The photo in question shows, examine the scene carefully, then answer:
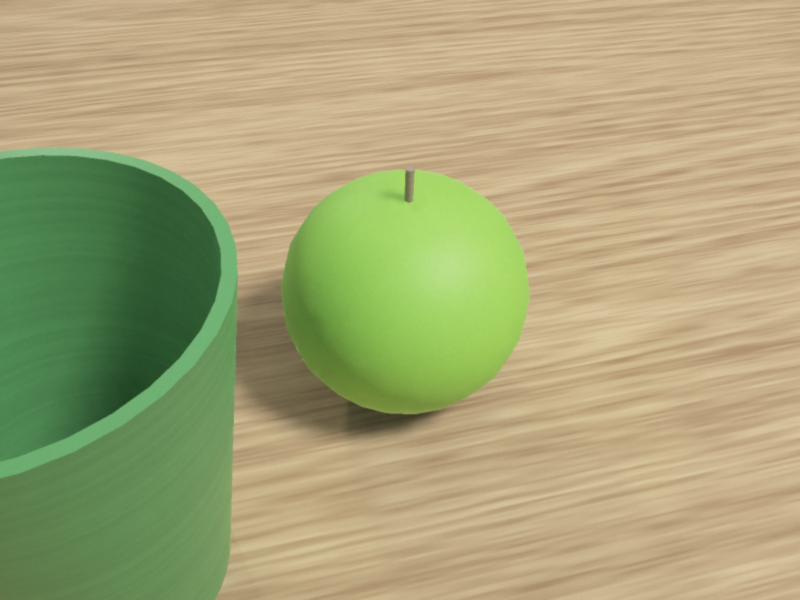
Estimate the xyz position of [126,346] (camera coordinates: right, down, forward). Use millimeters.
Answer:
(-69, 12, 206)

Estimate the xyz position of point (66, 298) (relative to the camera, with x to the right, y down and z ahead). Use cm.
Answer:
(-8.1, 0.0, 19.6)

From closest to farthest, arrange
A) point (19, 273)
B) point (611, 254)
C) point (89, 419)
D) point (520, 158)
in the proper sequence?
1. point (19, 273)
2. point (89, 419)
3. point (611, 254)
4. point (520, 158)

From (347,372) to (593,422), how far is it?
0.273ft

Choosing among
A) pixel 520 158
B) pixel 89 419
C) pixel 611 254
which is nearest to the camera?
pixel 89 419

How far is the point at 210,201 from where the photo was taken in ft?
0.539

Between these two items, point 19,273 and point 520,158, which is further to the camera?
point 520,158

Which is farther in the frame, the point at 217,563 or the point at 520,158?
the point at 520,158

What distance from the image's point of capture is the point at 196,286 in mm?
178

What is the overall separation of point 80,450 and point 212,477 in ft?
0.158

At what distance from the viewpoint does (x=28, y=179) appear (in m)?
0.177

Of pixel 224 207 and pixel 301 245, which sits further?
pixel 224 207

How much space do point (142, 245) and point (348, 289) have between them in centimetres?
5.3

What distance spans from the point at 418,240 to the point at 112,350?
0.083 meters

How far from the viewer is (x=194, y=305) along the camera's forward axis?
18.3 cm

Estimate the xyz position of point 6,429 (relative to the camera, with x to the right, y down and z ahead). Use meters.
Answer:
(-0.100, 0.033, 0.206)

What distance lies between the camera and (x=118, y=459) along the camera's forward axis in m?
0.129

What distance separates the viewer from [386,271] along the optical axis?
207mm

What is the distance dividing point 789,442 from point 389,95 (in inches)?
9.34

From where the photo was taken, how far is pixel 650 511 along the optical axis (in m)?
0.229

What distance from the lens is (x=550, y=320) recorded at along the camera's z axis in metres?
0.283

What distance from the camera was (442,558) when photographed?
0.712ft

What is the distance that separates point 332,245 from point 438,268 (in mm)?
29
